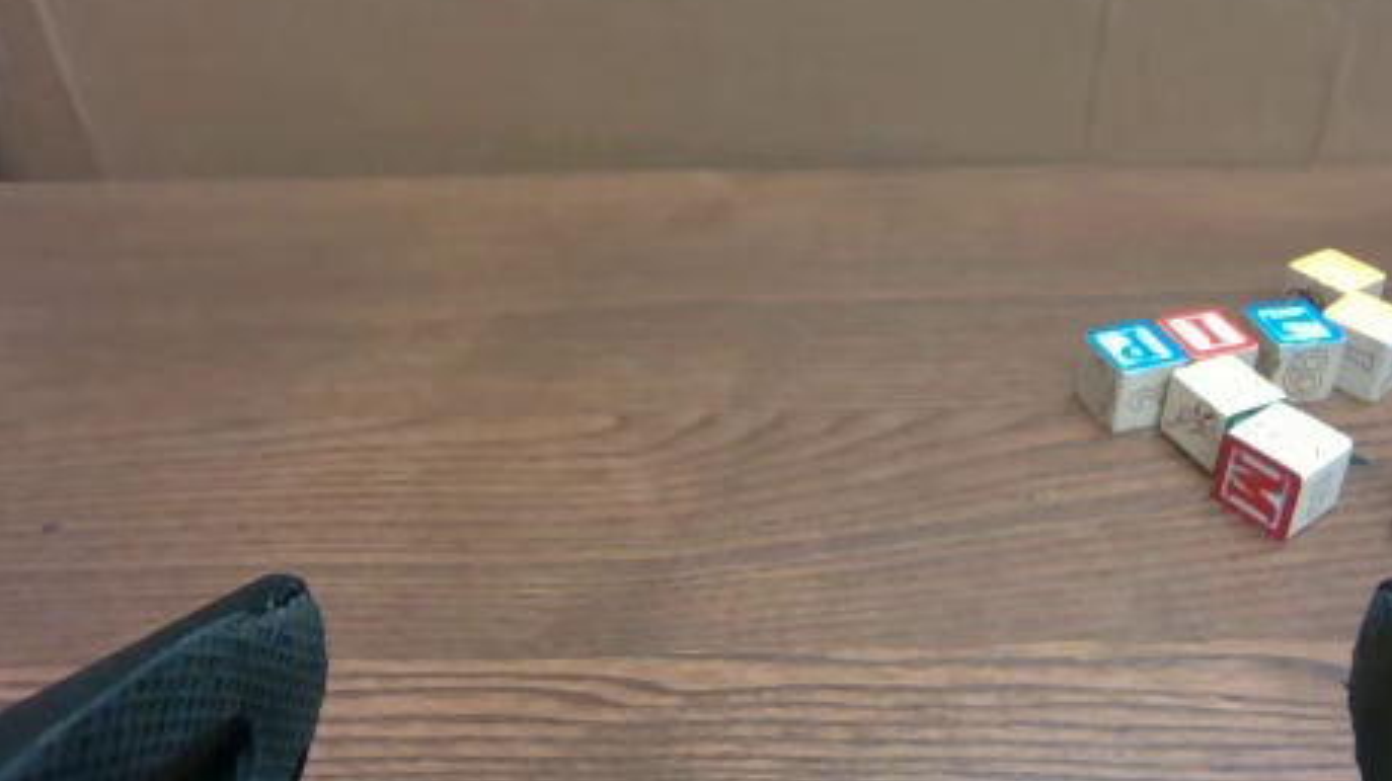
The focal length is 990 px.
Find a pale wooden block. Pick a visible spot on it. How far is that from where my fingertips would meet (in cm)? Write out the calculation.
Where the fingertips would meet: pixel (814, 634), depth ≈ 9.5 cm
Pale wooden block: pixel (1284, 460), depth ≈ 32.9 cm
Ahead = object depth - fingertip depth = 32.9 - 9.5 = 23.4 cm
Right of the fingertips ≈ 15.5 cm
Down from the fingertips ≈ 2.5 cm
Total distance = √(ahead² + right² + down²) = √(23.4² + 15.5² + 2.5²) = 28.2 cm
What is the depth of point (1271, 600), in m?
0.317
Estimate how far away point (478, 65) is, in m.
0.612
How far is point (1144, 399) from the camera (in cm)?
38.4
